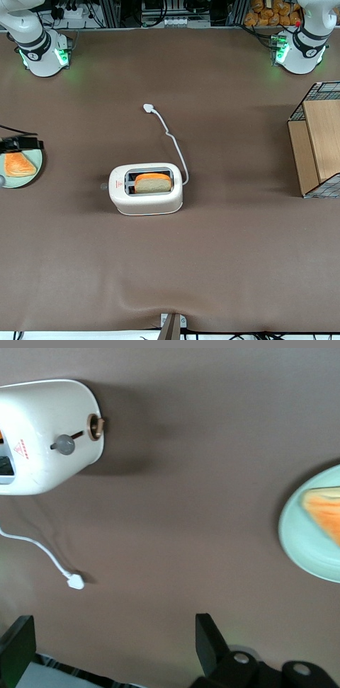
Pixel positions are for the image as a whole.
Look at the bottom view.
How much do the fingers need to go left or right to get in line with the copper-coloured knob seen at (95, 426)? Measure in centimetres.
Left by 5.1 cm.
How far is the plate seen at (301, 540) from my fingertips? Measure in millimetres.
372 mm.
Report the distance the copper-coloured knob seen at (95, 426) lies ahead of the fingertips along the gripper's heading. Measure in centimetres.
27.2 cm.
